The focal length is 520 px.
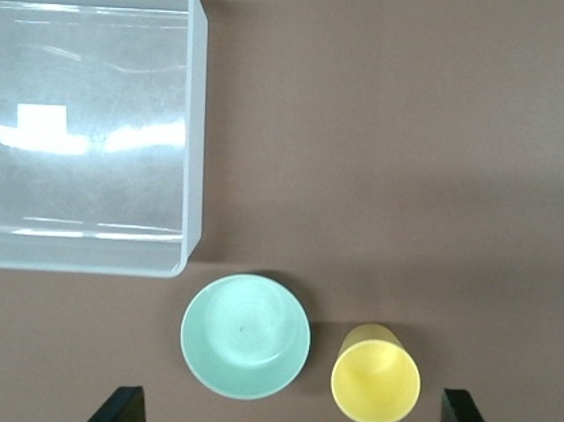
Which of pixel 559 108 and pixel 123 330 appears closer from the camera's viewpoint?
pixel 559 108

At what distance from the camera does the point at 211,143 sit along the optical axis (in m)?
0.510

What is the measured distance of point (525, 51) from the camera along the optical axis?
48.0cm

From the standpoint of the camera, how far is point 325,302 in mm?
518

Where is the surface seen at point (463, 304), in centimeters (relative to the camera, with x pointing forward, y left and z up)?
(50.8, -18.2, -9.3)

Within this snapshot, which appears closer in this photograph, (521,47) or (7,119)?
(521,47)

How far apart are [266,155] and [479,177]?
0.207 meters

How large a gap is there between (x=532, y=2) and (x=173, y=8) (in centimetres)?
33.4

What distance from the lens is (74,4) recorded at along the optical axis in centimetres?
50.4

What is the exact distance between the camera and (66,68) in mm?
512

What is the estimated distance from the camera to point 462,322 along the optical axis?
1.674 ft

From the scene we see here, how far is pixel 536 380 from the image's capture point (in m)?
0.510

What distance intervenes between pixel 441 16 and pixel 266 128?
195 mm

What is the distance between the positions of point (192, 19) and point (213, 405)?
0.368 metres

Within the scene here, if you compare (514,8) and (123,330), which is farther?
(123,330)

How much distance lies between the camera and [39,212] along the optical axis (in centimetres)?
52.8

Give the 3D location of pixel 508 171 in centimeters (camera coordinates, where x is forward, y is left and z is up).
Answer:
(49.2, -22.0, 3.8)

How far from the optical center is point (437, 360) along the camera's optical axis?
516 mm

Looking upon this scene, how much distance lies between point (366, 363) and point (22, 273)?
0.351 metres

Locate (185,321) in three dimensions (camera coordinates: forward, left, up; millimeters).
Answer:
(491, 89, -103)

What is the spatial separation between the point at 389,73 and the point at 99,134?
11.11 inches
